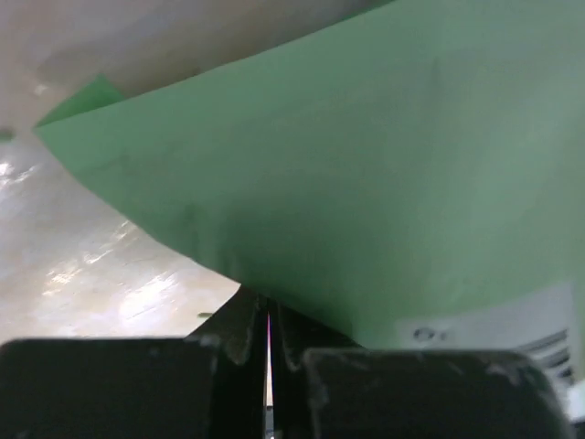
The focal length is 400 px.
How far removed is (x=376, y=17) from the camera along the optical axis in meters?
0.083

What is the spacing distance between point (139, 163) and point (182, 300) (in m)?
0.081

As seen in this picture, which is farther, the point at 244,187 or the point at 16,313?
the point at 16,313

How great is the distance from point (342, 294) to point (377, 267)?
0.012 metres

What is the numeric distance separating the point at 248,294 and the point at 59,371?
75 millimetres

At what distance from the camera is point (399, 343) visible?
0.347ft

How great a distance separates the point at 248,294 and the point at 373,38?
0.225 ft

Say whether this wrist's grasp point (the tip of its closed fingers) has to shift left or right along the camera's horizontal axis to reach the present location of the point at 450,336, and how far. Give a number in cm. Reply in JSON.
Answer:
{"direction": "right", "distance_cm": 5.1}

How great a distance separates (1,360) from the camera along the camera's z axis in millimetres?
31

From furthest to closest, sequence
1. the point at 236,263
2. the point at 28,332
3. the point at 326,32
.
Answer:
1. the point at 28,332
2. the point at 236,263
3. the point at 326,32

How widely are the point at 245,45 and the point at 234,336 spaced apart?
0.193 feet

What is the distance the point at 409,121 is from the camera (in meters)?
0.098

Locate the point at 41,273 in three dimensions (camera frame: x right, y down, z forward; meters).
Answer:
(-0.073, 0.016, 0.109)

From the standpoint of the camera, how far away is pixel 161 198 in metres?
0.092

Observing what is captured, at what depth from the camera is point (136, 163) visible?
0.086 m

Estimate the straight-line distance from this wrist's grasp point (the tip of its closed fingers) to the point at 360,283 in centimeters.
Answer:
5.1

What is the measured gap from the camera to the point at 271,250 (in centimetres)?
10.3

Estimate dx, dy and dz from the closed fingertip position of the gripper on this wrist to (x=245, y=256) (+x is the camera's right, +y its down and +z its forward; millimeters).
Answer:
(-4, -10, -47)

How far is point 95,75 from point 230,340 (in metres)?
0.057

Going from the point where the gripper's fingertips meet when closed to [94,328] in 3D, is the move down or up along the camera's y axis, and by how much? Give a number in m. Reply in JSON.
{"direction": "down", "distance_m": 0.022}

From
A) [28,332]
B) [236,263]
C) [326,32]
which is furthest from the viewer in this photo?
[28,332]

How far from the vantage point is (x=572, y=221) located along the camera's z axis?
0.114m

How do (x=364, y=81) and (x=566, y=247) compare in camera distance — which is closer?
(x=364, y=81)

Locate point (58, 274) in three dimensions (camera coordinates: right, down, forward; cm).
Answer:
(-6.9, 1.6, 11.3)

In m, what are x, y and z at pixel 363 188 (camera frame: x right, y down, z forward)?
(0.018, -0.008, 0.102)

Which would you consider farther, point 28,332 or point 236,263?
point 28,332

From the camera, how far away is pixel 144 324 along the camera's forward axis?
0.156m
